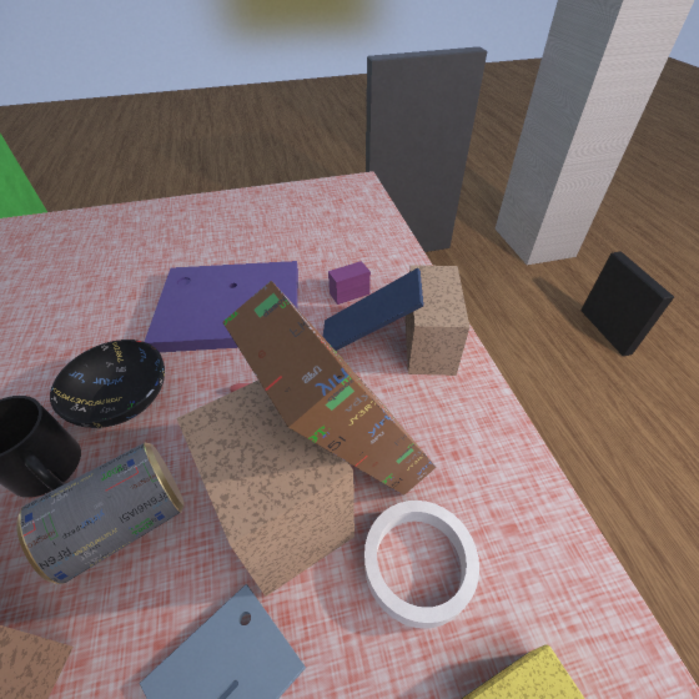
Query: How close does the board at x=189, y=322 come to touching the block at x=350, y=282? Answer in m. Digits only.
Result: 0.047
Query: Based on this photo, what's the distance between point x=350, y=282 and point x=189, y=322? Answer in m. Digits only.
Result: 0.226
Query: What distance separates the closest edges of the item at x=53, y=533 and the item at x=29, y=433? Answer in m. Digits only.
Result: 0.007
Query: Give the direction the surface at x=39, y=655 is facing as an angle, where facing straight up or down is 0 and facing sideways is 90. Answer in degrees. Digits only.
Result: 90
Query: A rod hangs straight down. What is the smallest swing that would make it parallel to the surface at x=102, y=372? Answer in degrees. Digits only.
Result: 47
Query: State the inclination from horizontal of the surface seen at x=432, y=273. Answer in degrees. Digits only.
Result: 0
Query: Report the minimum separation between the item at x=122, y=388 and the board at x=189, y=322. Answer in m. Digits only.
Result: 0.021
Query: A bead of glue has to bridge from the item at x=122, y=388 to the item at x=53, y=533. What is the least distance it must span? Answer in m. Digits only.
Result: 0.053
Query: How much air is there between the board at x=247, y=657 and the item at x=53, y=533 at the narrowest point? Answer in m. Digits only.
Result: 0.088
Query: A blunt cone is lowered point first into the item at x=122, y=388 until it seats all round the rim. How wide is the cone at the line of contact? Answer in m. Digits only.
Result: 0.114
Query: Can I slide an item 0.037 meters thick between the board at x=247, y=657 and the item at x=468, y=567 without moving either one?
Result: Yes
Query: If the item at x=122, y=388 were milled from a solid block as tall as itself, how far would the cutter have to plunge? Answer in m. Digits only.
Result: 0.036
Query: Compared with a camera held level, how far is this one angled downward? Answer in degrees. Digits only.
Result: 48
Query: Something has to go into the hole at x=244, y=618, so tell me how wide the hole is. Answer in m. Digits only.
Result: 0.010
